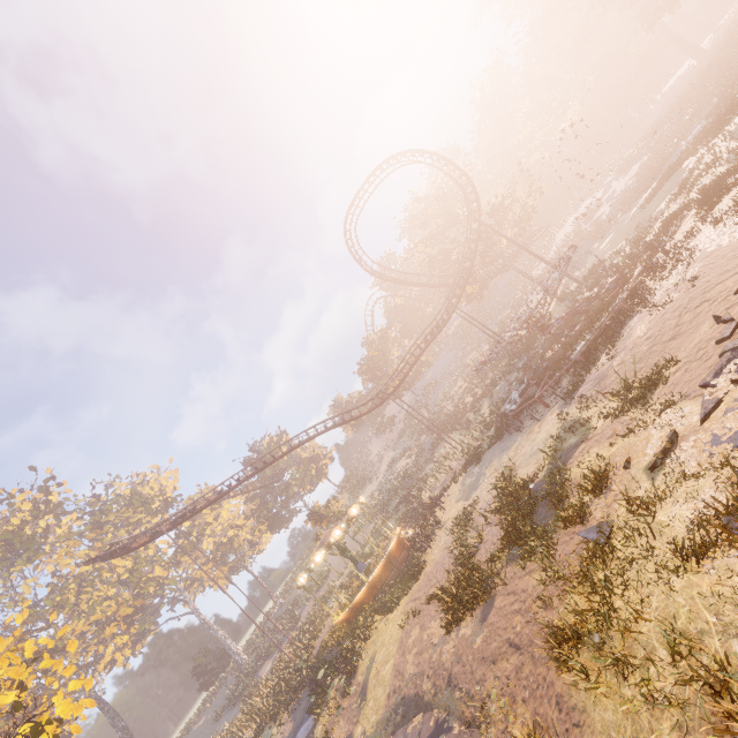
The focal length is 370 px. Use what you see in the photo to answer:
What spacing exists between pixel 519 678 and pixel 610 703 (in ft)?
9.62

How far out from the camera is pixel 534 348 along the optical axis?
34500 millimetres

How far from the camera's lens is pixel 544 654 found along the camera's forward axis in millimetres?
6961

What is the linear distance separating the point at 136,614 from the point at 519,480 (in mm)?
52271

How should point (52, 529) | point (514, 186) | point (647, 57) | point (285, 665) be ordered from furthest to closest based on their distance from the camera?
point (647, 57) > point (52, 529) > point (514, 186) > point (285, 665)

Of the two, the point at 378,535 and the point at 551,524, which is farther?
the point at 378,535

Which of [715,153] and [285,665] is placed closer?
[715,153]

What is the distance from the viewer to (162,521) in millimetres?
30953

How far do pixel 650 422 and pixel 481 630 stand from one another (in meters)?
7.39

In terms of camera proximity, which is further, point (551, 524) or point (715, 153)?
point (715, 153)

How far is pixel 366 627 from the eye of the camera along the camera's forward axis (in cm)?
1975

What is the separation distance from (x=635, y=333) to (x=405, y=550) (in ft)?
66.6

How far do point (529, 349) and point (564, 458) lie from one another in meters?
24.4

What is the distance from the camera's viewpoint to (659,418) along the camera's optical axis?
9625mm

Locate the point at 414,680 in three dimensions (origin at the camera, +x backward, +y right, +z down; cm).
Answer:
(-1214, 150, 1026)

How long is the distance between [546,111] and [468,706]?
7829 cm

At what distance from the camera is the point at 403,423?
232 feet

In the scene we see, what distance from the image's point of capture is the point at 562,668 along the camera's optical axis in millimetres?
6770

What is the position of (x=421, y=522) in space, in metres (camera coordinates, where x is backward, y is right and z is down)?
(-29.91, 4.25, 12.48)

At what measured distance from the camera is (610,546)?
7750mm

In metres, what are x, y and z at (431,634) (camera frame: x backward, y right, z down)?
(-13.23, 2.25, 9.53)

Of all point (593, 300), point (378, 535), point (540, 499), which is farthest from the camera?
point (378, 535)

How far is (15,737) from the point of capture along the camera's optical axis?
38.3 ft
